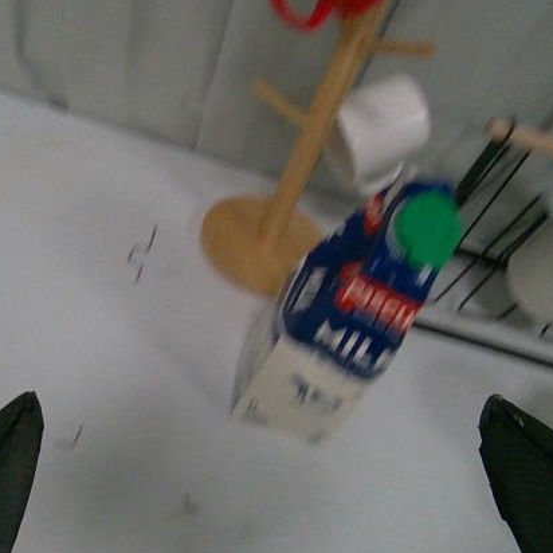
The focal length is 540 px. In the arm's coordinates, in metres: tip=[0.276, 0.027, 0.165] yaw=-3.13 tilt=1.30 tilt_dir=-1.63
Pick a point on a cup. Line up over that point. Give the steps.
Cup: pixel (383, 120)
Where the gripper would land: below the picture
Gap right in the picture ≈ 0.150 m
Gap up in the picture ≈ 0.313 m
Picture right, in the arm's axes = (cos(yaw), sin(yaw)) = (cos(-3.13), sin(-3.13)) = (-1.000, -0.012)
Picture up, in the arm's axes = (-sin(yaw), cos(yaw)) = (0.012, -1.000)
Move = gap right × picture right + gap up × picture up = 0.150 × (-1.000, -0.012) + 0.313 × (0.012, -1.000) = (-0.146, -0.315) m
Target = tip + move = (0.276, 0.027) + (-0.146, -0.315) = (0.130, -0.288) m
Length of the move = √((-0.146)² + (-0.315)²) = 0.347 m
Lined up before moving (within 0.02 m)? 0.347 ≥ 0.02, so no
